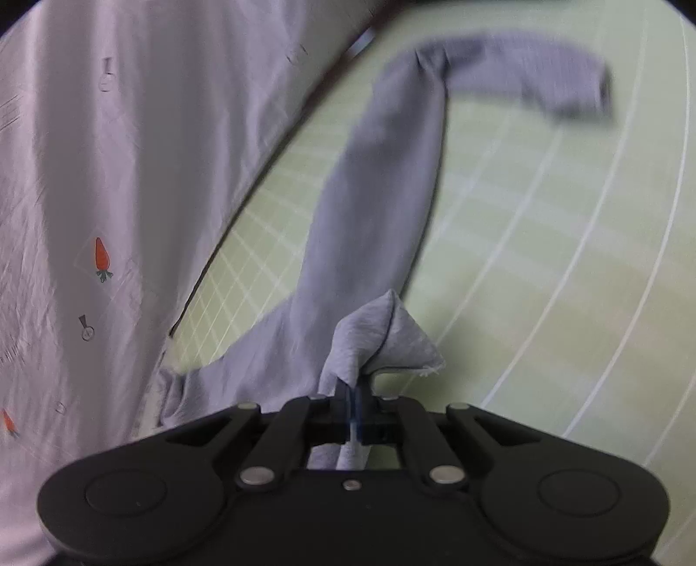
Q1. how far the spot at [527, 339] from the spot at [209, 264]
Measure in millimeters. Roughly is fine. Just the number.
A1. 476

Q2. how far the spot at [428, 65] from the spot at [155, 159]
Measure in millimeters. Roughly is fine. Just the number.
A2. 380

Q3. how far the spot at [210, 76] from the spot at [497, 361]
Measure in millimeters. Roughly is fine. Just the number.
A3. 497

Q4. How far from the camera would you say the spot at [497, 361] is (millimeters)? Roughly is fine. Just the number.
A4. 162

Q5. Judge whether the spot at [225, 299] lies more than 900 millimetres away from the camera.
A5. no

